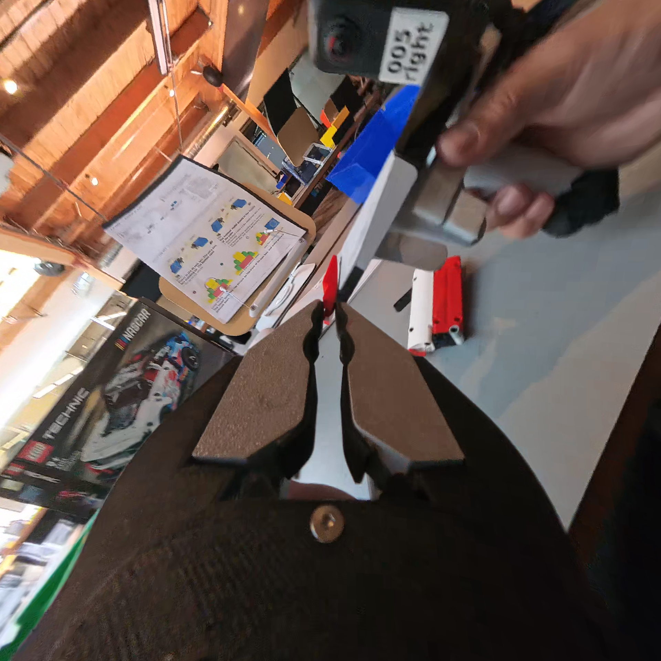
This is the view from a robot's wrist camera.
Query: Checking: how far is pixel (x=22, y=467) from my camera right now (cm)?
Result: 54
Query: Looking at this photo, what's the depth of the small flat red tile at (x=329, y=285) (cm)?
Result: 14
Query: What depth does the camera see pixel (x=422, y=496) at (cm)?
Result: 6
Query: Depth to the grey table at (x=536, y=357), please. In cm, please.
Result: 17
Query: The instruction sheet at (x=214, y=242) and pixel (x=640, y=359): which one is nearer to the camera?
Result: pixel (x=640, y=359)
Query: What distance separates pixel (x=272, y=122) from the camera (cm)?
Result: 175
Query: Need depth of pixel (x=63, y=530) from the camera. In cm, please.
Result: 192
